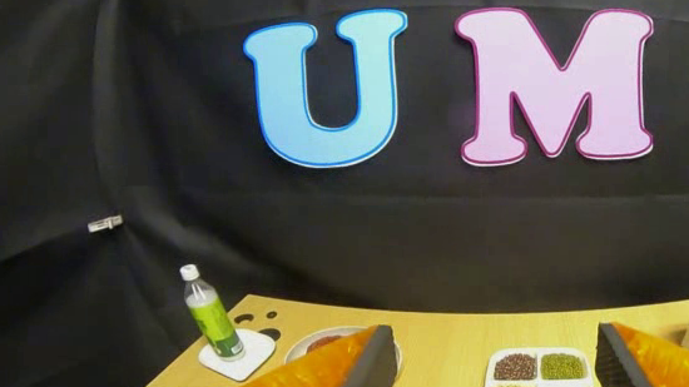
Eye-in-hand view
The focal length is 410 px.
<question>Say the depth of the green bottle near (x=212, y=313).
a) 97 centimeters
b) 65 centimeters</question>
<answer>b)</answer>
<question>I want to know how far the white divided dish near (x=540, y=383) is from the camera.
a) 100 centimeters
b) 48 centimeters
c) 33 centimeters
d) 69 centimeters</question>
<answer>b)</answer>
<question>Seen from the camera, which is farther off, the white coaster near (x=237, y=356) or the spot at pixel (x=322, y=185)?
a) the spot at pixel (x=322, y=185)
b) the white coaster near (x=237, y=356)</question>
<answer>a)</answer>
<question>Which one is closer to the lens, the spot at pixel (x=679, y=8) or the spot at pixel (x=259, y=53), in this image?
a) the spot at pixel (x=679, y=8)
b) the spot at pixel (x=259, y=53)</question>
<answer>a)</answer>
